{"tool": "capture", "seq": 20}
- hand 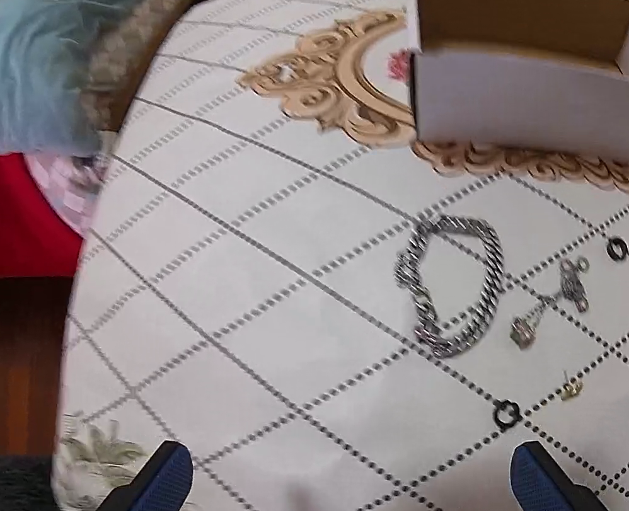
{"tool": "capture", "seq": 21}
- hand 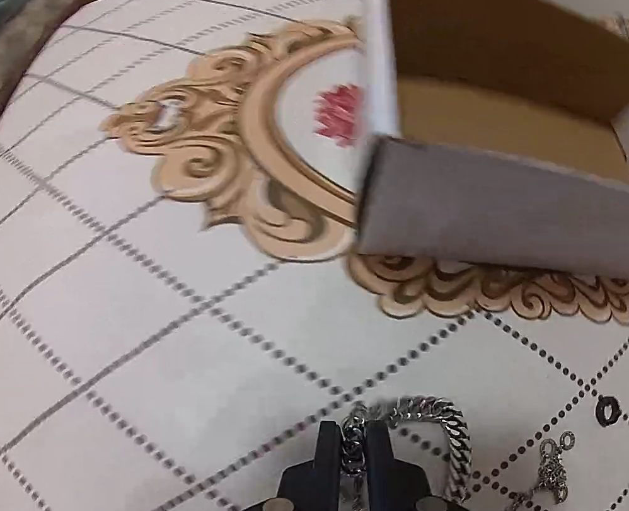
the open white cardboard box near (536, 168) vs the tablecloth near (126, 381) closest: The open white cardboard box
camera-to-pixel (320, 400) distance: 130 mm
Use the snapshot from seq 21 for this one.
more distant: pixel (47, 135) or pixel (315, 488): Pixel (47, 135)
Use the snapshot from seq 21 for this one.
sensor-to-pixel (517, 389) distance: 131 mm
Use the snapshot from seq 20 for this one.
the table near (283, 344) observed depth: 191 mm
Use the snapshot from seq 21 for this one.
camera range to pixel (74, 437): 122 mm
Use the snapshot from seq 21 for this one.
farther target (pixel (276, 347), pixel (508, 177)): Pixel (276, 347)
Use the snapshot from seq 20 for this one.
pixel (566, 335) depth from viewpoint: 158 mm
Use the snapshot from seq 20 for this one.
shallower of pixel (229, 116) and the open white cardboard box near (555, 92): The open white cardboard box near (555, 92)
